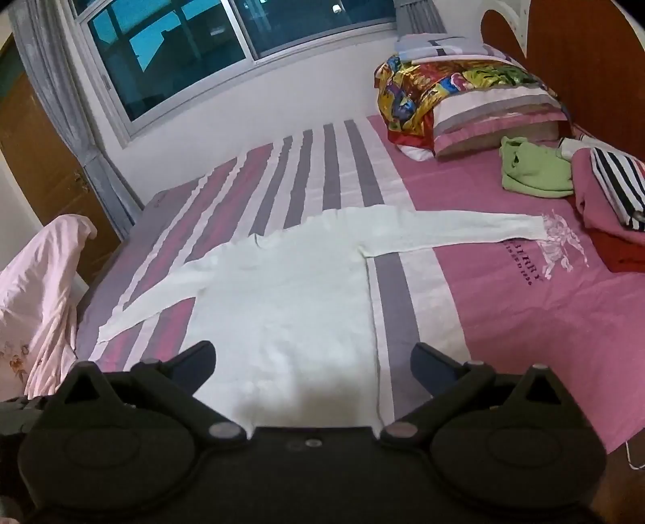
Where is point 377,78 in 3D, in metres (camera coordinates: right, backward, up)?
(0.247, -1.004, 0.783)

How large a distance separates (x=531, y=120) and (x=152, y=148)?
1.752 meters

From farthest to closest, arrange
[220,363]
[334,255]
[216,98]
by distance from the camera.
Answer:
[216,98] → [334,255] → [220,363]

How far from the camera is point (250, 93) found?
126.3 cm

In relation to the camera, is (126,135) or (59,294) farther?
(126,135)

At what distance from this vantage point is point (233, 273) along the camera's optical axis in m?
0.658

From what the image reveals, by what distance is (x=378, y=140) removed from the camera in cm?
100.2

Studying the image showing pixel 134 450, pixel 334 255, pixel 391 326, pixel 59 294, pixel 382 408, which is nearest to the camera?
pixel 134 450

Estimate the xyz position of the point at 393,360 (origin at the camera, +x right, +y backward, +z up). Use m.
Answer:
(0.105, -0.388, -0.118)

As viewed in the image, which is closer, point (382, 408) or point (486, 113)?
point (382, 408)

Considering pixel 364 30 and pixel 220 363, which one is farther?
pixel 364 30

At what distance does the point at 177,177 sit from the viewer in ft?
5.016

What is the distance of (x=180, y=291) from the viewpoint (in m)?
0.692

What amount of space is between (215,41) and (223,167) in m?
0.708

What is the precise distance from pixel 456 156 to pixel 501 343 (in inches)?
23.99

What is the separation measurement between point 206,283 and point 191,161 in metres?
1.116

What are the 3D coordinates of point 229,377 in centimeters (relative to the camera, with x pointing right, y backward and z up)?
(-14.0, -45.2, -16.8)

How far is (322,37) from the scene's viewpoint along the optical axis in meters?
1.118

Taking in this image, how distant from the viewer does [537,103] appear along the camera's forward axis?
0.534 meters

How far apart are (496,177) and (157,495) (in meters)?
0.803

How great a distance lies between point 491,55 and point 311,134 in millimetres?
880

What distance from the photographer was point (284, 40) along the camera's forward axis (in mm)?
1155

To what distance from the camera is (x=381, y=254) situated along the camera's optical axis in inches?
21.76
